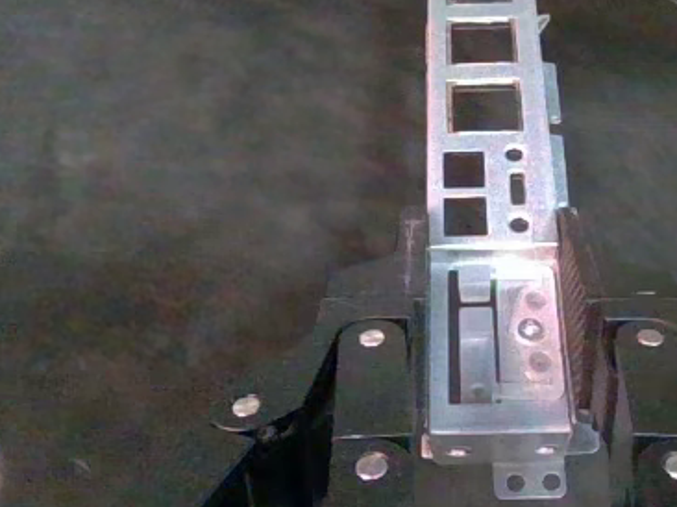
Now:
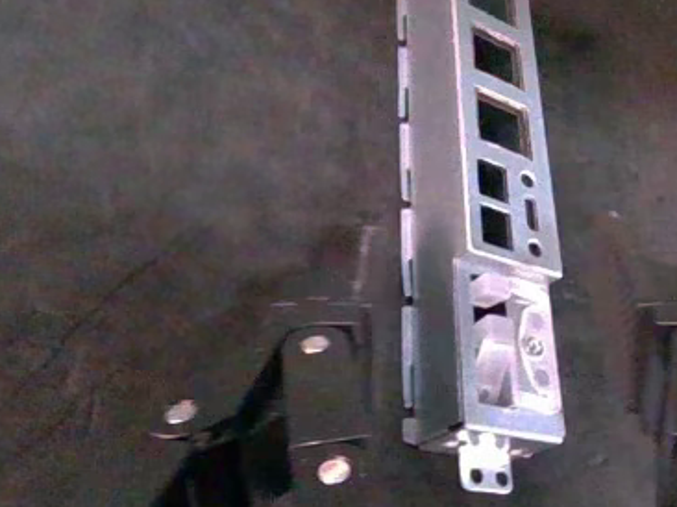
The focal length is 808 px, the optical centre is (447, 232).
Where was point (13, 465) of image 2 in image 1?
[160, 426]
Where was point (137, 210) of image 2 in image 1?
[218, 216]
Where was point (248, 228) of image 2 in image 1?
[308, 221]
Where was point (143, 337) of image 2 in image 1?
[239, 318]
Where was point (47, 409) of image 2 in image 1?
[177, 381]
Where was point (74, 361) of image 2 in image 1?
[191, 342]
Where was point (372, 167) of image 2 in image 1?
[401, 157]
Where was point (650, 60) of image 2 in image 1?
[632, 29]
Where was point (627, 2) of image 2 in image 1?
out of view
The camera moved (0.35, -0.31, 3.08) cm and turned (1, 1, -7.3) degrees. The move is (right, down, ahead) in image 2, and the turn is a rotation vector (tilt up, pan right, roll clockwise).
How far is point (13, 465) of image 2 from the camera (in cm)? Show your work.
Match in image 1: (160, 426)
Lens distortion: small
With the camera's turn undone = (160, 426) rotated by (-1, -1, 7.3) degrees = (119, 403)
Shift in x = 119 - 13 = 106 px
Pixels from centre = 119 - 447 = -328 px
Depth = (focal length * move right - pixels from centre * move ahead) / shift = (808 * 0.35 - (-328) * 3.08) / 106 = (282.8 - (-1010.24)) / 106 = 1293.04 / 106 = 12.2 cm
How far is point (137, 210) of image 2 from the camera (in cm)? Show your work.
Match in image 1: (218, 216)
Lens distortion: small
With the camera's turn undone = (218, 216) rotated by (-1, -1, 7.3) degrees = (206, 200)
Shift in x = 206 - 137 = 69 px
Pixels from centre = 206 - 447 = -241 px
Depth = (focal length * move right - pixels from centre * move ahead) / shift = (808 * 0.35 - (-241) * 3.08) / 69 = (282.8 - (-742.28)) / 69 = 1025.08 / 69 = 14.9 cm
